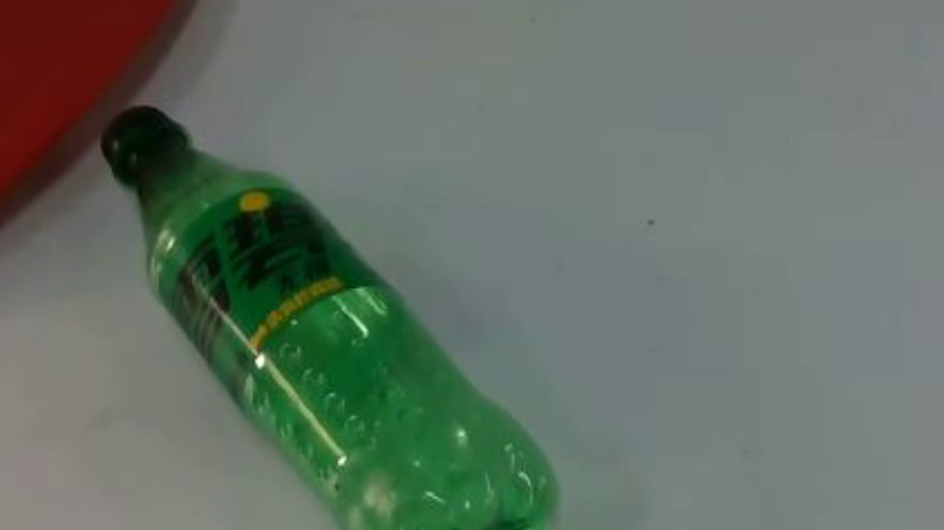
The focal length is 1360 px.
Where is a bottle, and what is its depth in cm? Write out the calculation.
Pixel: (437, 486)
Edges: (247, 412), (385, 285)
Size in pixels = √((385 − 247)² + (412 − 285)²) = 188 px
True size ≈ 6.1 cm
Distance = focal length × true size / size in pixels = 1360 × 6.1 / 188 = 44.1 cm
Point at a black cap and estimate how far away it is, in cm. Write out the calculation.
Pixel: (139, 135)
Edges: (108, 163), (169, 118)
Size in pixels = √((169 − 108)² + (163 − 118)²) = 76 px
True size ≈ 2.9 cm
Distance = focal length × true size / size in pixels = 1360 × 2.9 / 76 = 51.9 cm
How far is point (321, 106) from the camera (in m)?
0.584
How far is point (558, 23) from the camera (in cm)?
61.1
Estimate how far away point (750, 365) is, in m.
0.485
